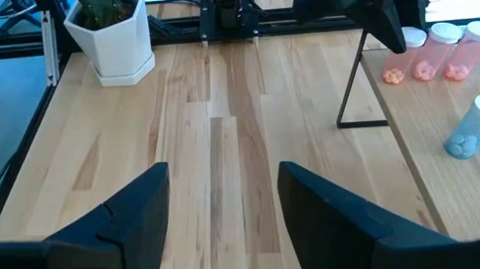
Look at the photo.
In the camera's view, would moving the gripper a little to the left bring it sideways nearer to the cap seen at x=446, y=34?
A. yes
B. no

B

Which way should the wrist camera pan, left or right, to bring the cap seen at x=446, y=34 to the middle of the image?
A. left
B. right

B

